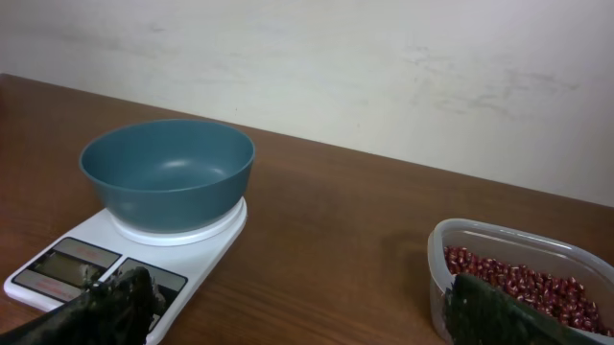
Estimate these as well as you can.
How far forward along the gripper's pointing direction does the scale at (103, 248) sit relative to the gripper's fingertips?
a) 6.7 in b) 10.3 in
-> a)
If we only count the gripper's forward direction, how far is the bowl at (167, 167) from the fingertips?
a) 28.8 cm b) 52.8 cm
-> a)
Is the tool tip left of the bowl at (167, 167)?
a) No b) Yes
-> a)
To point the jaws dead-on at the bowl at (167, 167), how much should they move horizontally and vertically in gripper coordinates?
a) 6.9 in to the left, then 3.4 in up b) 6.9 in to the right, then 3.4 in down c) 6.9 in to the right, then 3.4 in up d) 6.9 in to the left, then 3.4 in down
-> d)
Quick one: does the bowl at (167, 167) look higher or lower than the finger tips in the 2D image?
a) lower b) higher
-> b)
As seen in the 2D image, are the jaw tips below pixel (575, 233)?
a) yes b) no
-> a)
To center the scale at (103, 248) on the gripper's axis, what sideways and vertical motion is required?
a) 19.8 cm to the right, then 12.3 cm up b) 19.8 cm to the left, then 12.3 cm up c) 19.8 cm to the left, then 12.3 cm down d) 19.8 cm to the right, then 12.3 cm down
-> c)
